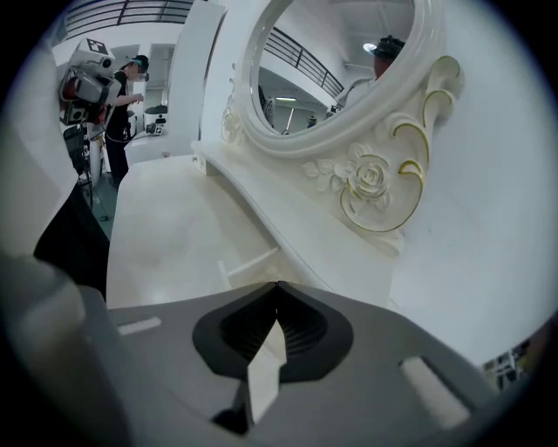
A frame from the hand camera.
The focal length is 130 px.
- dist the carved rose at column 370, row 183 to the surface at column 223, row 191? No need to be exact.
- Going straight from the carved rose at column 370, row 183 to the surface at column 223, row 191 covers 0.38 meters.
- Order the carved rose at column 370, row 183 and the surface at column 377, row 290 by distance to the camera: which is closest?
- In the depth comparison of the carved rose at column 370, row 183 and the surface at column 377, row 290, the closer one is the surface at column 377, row 290.
- Guess how far the surface at column 283, row 256 is from the lens. No need to be exact.
- The image puts the surface at column 283, row 256 at a depth of 0.19 meters.
